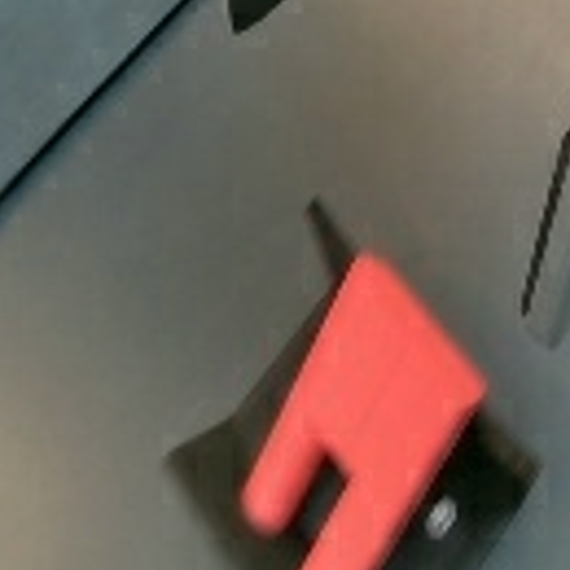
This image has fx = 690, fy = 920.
[INFO] camera depth of pixel (339, 186) (centimeters): 36.5
[INFO] Euclidean distance pixel (528, 98) to pixel (181, 379) (centimeters): 21.3
[INFO] dist pixel (265, 313) to pixel (322, 484) (centimeters): 7.5
[INFO] pixel (322, 484) depth estimate (centimeters): 31.8
[INFO] pixel (19, 94) distance from pixel (339, 186) (centimeters): 18.5
[INFO] sensor-to-pixel (309, 89) distance (centimeters): 38.5
[INFO] measured depth of pixel (528, 98) (centimeters): 35.3
